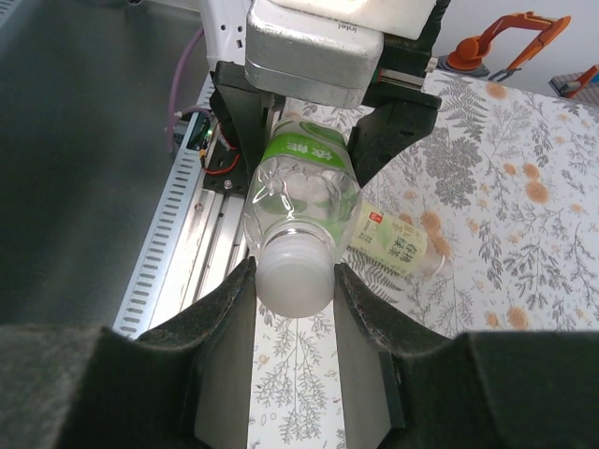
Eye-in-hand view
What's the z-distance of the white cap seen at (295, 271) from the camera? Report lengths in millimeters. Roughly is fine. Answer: That's 137 mm.
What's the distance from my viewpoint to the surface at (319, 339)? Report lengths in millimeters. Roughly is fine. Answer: Somewhere near 451 mm.
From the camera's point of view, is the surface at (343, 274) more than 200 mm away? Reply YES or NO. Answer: NO.
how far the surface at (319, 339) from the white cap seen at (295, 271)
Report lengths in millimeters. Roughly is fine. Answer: I get 339 mm.
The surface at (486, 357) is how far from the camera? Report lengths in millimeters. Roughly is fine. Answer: Around 35 mm.
